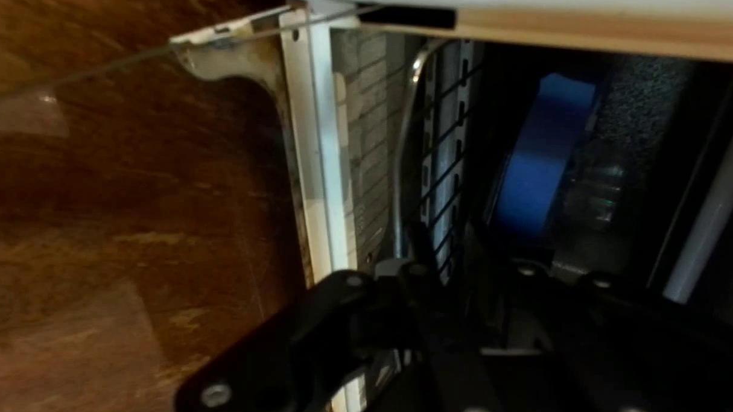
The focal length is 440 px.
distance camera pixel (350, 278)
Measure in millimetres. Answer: It's 120 mm away.
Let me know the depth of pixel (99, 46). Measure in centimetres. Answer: 12.2 cm or so.
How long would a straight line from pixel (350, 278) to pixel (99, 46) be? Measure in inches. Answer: I'd say 3.7 in.
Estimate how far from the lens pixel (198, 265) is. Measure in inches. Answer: 6.7 in.
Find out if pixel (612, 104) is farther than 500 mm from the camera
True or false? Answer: false
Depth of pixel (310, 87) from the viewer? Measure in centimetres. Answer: The depth is 15.6 cm.
